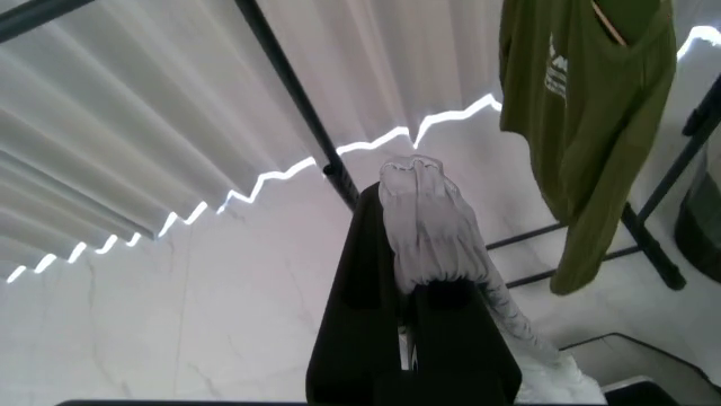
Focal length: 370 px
Input: Does the gap between the lens and the spot at pixel 301,194 exceed 3.2 metres? Write 1 for yes and 0 for no.
Output: 0
Input: Does the gap between the lens and the spot at pixel 632,141 exceed 1 metre? Write 1 for yes and 0 for no.
Output: 0
Input: Does the gap between the lens and the spot at pixel 348,67 exceed 2.5 metres? Write 1 for yes and 0 for no.
Output: 0
